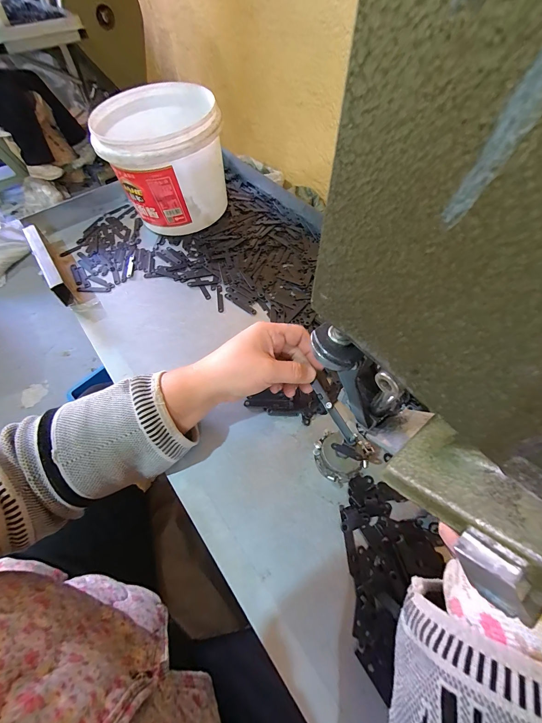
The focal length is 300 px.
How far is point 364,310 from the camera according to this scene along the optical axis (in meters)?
0.098

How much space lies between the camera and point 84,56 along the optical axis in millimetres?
1443

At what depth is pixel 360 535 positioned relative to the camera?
0.291m

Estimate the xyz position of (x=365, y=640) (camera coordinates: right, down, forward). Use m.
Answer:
(0.073, 0.217, 0.257)

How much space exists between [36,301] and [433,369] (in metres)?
1.889

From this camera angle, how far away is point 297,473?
318mm

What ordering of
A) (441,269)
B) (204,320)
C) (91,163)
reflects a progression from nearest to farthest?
(441,269), (204,320), (91,163)

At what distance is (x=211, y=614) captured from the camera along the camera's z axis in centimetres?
49.6

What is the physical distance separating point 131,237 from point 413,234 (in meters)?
0.554

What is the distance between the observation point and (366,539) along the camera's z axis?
11.41 inches

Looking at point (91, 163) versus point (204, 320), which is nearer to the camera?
point (204, 320)

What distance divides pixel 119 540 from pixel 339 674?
0.416 m

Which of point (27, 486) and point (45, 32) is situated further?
point (45, 32)

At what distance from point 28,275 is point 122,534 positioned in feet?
5.300

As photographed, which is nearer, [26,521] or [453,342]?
[453,342]

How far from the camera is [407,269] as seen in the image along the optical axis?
7.5 cm

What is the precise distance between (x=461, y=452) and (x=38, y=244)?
1.892 feet

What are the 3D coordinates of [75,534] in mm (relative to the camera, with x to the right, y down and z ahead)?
(-319, 277, 504)

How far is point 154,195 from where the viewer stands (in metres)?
0.428

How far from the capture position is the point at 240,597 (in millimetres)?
271

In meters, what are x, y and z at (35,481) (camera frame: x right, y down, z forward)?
(-0.209, 0.104, 0.270)

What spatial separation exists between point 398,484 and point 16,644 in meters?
0.255

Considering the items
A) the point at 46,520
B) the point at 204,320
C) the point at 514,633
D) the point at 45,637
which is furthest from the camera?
the point at 204,320
